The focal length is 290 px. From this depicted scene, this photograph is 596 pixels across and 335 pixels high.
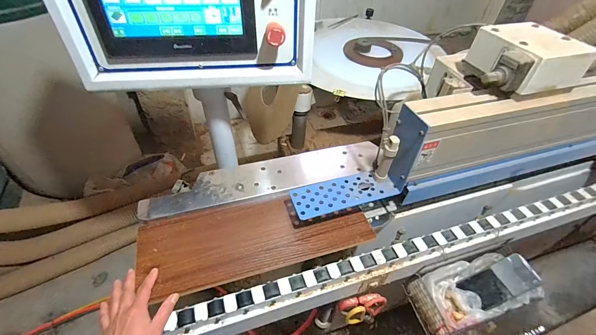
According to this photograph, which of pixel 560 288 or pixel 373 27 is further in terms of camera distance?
pixel 560 288

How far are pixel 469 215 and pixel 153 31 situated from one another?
882 mm

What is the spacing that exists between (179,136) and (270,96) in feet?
3.54

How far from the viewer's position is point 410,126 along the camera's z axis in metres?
0.56

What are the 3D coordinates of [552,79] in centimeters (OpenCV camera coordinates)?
(49.2, -17.0, 56.9)

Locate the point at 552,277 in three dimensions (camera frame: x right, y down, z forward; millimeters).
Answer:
(1442, 625, 1669)

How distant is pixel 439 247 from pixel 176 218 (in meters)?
0.56

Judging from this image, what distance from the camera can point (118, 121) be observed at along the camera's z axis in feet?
6.29

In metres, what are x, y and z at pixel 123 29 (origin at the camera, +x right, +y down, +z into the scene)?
(-0.301, -0.239, 0.509)

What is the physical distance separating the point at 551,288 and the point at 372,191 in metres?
1.67

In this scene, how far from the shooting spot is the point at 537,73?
545mm

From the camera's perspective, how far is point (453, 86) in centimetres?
66.4

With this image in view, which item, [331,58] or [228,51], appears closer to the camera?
[228,51]

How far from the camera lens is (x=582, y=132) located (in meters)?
0.74

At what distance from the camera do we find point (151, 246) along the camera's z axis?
575 mm

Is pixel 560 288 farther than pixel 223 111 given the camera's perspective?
Yes

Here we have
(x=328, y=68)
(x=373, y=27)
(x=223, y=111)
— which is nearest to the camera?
(x=223, y=111)

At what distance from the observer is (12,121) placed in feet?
4.73

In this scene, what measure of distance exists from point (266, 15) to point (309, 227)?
42.3 cm

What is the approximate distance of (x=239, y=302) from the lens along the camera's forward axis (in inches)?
20.70

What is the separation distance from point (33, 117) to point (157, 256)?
146.5cm

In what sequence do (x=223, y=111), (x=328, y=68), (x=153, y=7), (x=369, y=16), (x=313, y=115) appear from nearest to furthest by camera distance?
(x=153, y=7)
(x=223, y=111)
(x=328, y=68)
(x=369, y=16)
(x=313, y=115)

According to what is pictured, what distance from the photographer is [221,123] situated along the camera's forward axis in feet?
2.46
